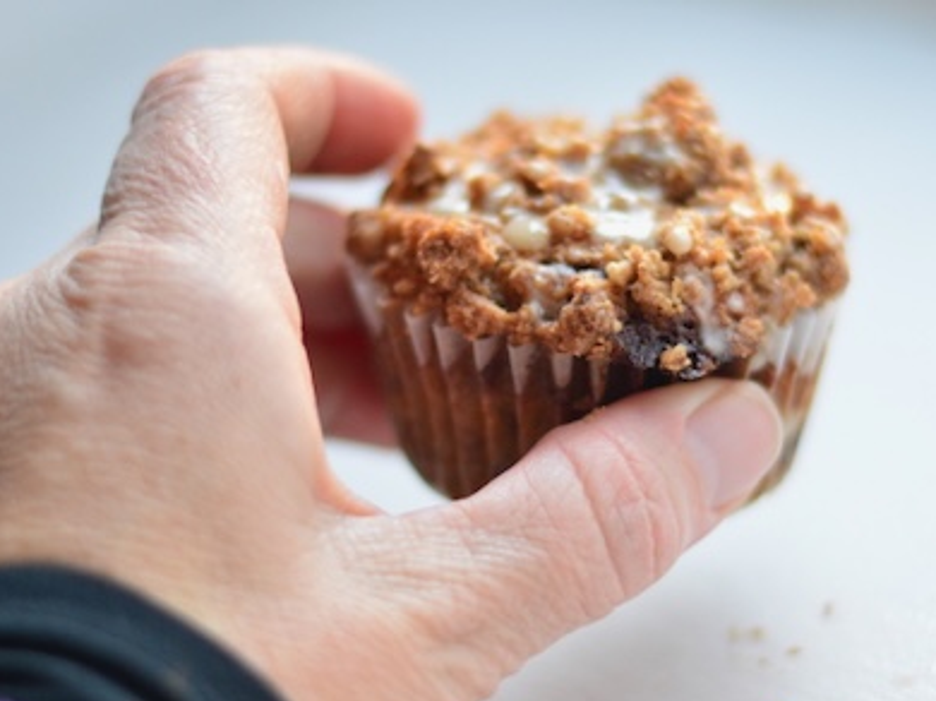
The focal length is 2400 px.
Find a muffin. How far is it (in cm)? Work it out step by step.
Position in the image: (589, 277)
Opposite edges: (368, 320), (843, 234)
Size in pixels = sqrt((843 - 368)^2 + (320 - 234)^2) = 483 px
True size ≈ 6.4 cm
Distance from the camera = focal length * true size / size in pixels = 2400 * 6.4 / 483 = 31.8 cm
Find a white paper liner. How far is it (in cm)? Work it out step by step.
Position in the image: (538, 387)
Opposite edges: (390, 392), (817, 378)
Size in pixels = sqrt((817 - 390)^2 + (392 - 378)^2) = 427 px
True size ≈ 5.7 cm
Distance from the camera = focal length * true size / size in pixels = 2400 * 5.7 / 427 = 32.0 cm
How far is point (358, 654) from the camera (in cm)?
27.1
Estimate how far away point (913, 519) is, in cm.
34.5
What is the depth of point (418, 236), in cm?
31.4
